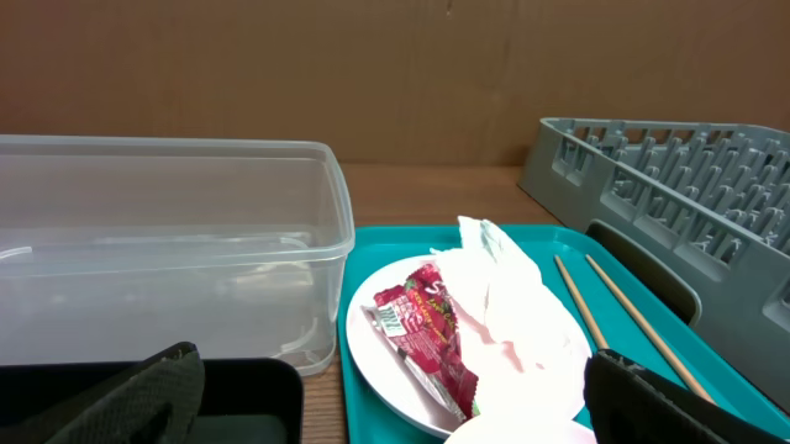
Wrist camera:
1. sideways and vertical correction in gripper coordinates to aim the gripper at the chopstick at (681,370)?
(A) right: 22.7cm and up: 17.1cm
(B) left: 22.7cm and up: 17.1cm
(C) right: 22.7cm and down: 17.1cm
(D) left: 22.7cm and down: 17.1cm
C
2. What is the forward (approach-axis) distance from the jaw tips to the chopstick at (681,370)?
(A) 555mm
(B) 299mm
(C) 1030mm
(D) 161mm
D
